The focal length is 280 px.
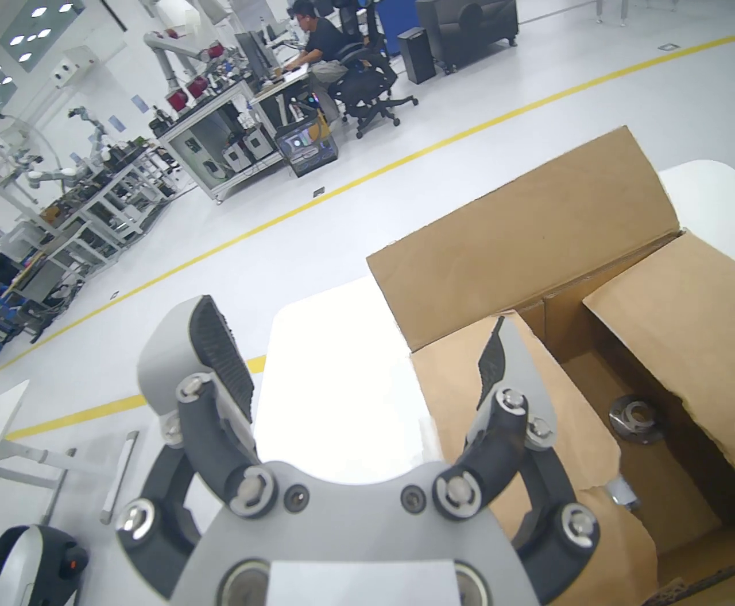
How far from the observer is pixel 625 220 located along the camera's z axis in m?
0.258

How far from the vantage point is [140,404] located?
1.679 metres

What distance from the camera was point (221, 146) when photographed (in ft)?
9.861

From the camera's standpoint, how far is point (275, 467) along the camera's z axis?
0.063m

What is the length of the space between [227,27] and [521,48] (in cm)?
489.5

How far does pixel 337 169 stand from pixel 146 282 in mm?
2281

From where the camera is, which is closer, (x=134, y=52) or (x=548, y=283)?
(x=548, y=283)

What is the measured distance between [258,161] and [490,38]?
2.746m

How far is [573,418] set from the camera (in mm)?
209

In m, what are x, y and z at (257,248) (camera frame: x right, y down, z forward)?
(-0.811, -0.462, 2.228)

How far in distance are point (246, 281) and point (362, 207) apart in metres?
0.998

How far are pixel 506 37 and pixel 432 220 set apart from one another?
274.7 cm

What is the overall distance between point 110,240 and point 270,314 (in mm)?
3753

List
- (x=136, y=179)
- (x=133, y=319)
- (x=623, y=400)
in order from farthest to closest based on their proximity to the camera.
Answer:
(x=136, y=179) → (x=133, y=319) → (x=623, y=400)

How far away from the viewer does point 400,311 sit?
30.7cm

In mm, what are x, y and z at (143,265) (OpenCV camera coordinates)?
(-2498, -468, 3117)

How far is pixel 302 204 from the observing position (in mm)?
2367

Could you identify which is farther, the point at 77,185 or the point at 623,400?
the point at 77,185

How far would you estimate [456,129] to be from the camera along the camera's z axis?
2.086 meters

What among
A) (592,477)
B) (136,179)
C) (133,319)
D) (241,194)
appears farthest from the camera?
(136,179)

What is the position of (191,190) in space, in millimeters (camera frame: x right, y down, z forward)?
(-2558, -1770, 4135)

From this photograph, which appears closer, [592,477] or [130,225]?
[592,477]

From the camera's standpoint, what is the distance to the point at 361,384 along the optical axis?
49.2cm
